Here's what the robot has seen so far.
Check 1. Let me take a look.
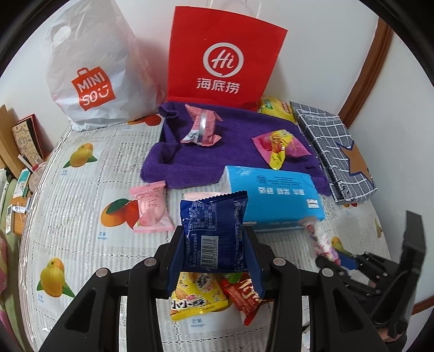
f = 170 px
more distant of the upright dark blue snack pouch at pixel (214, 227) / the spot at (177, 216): the spot at (177, 216)
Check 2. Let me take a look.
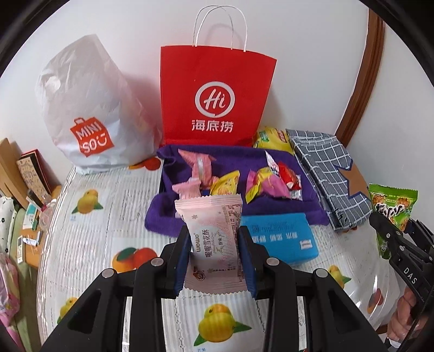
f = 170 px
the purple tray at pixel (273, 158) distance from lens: 0.426 m
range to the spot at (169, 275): 0.068 m
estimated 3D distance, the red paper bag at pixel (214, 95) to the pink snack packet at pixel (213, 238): 0.302 m
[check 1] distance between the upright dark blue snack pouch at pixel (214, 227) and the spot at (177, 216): 0.139 m
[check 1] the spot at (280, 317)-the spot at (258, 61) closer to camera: the spot at (280, 317)
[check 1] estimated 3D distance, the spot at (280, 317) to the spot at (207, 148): 0.304 m
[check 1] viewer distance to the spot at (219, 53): 0.258 m
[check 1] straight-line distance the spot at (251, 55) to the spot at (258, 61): 0.021 m
